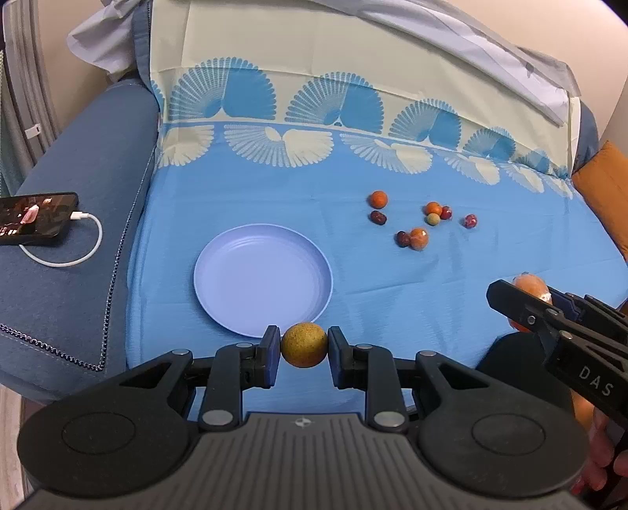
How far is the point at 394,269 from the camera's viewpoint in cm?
48.5

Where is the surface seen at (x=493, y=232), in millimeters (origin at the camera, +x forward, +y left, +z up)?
(599, -454, 72)

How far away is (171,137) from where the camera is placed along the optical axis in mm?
599

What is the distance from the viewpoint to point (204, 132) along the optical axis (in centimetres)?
62.7

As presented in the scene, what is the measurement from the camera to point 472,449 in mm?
44

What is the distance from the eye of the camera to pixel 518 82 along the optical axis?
65.0 cm

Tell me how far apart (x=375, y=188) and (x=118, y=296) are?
542 mm

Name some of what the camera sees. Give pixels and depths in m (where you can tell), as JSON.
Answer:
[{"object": "plate", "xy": [263, 283], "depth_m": 0.425}, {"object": "phone", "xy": [37, 218]}, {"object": "scattered fruit", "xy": [418, 239], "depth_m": 0.507}]

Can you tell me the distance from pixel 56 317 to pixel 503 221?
896mm

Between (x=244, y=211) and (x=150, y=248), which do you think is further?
(x=244, y=211)

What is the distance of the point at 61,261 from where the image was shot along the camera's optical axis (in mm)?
232

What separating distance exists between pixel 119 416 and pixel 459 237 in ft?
2.099

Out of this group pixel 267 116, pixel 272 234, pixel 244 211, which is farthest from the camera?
pixel 267 116

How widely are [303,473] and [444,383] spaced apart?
0.049 metres

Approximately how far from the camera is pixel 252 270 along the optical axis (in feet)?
1.425

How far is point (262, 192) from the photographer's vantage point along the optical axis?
561 millimetres

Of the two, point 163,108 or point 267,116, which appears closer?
point 163,108

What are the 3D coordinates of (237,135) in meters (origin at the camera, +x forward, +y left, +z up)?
(0.649, 0.165, 0.306)
